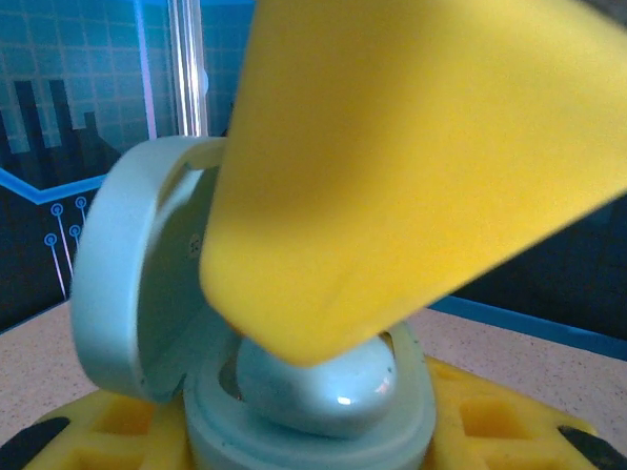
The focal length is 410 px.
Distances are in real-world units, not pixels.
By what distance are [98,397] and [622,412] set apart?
52.1 centimetres

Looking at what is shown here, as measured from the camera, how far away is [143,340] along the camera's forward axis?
5.5 centimetres

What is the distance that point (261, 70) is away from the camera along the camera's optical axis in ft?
0.098

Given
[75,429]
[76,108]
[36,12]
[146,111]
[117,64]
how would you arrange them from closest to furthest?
[75,429], [36,12], [76,108], [117,64], [146,111]

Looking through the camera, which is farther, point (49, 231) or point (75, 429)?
point (49, 231)

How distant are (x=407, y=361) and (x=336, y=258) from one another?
0.042m

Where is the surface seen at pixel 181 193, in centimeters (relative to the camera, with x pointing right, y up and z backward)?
(-1.8, 0.5, -5.4)

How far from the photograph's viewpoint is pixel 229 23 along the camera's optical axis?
64.8cm

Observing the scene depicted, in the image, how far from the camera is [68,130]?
0.552m

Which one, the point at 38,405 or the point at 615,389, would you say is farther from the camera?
the point at 615,389

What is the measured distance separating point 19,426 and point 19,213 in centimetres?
27.1

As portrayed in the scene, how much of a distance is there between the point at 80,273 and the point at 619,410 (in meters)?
0.537

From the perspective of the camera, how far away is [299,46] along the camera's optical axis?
2.8 cm

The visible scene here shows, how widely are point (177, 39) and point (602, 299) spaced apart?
0.740 metres

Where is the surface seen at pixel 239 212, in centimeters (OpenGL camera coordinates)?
(-0.6, 0.2, -3.4)

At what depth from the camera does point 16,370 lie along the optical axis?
0.445m

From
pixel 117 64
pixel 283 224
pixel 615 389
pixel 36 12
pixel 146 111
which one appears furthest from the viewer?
pixel 146 111

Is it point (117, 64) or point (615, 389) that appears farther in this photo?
point (117, 64)

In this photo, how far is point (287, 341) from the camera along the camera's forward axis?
0.037 meters

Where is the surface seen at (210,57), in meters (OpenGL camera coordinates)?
(-0.174, 0.302, -0.685)

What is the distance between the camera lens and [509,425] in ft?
0.206

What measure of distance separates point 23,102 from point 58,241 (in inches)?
7.52

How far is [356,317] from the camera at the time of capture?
34mm
